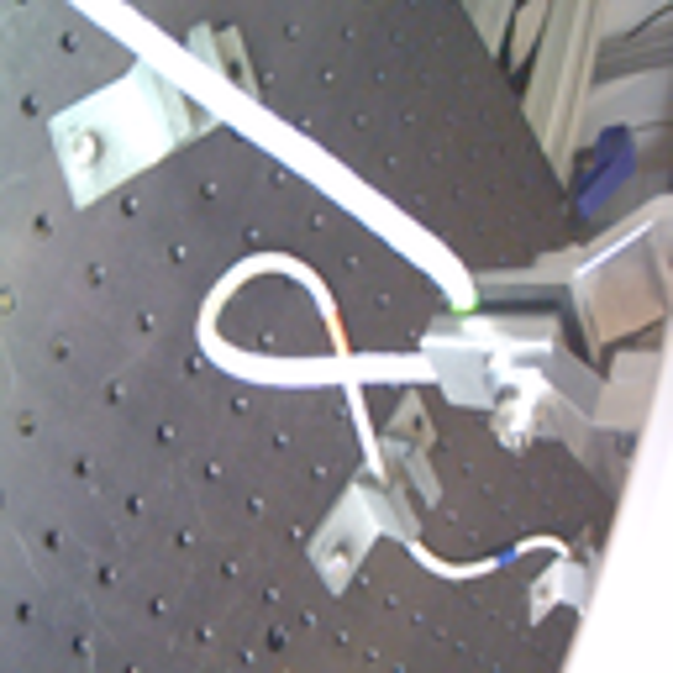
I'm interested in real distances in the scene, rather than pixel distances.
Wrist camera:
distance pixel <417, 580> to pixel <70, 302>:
220 millimeters.
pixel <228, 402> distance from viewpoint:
235 millimeters.
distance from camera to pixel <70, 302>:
194 millimeters.
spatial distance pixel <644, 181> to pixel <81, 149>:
1020 millimeters.
